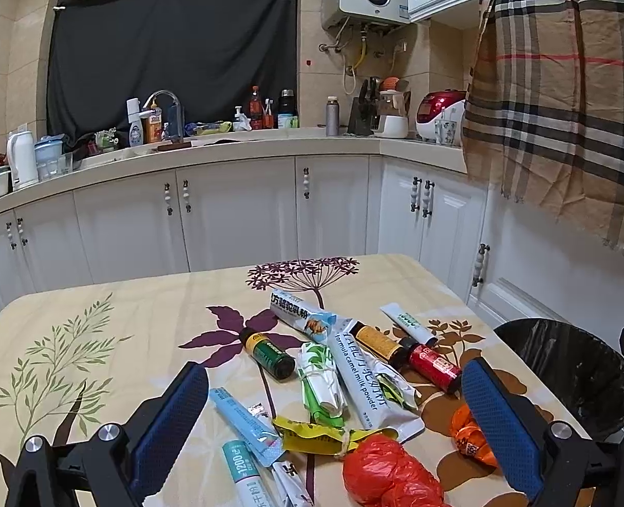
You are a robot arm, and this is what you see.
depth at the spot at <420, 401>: 23cm
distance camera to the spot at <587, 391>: 34cm
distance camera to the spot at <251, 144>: 104cm
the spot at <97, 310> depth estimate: 37cm
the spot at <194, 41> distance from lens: 135cm
